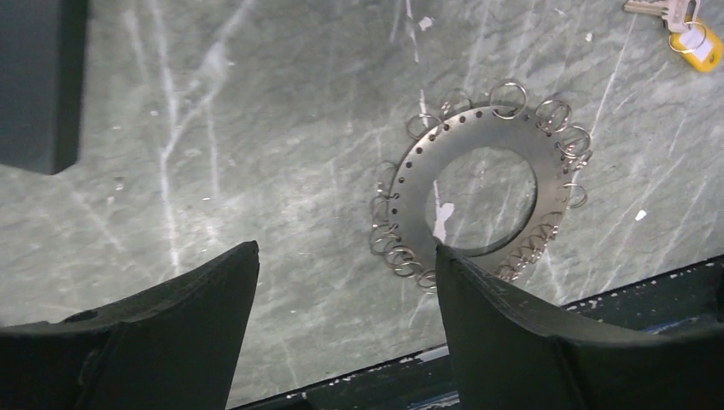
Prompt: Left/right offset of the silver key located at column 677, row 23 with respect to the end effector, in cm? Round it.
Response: right 21cm

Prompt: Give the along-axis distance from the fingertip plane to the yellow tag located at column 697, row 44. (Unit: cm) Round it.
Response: roughly 16cm

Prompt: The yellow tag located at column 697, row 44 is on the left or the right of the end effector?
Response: right

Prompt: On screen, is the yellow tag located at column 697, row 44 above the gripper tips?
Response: yes

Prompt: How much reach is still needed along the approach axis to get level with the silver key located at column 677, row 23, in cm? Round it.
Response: roughly 16cm

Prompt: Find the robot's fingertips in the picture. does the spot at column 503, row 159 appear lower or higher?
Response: higher

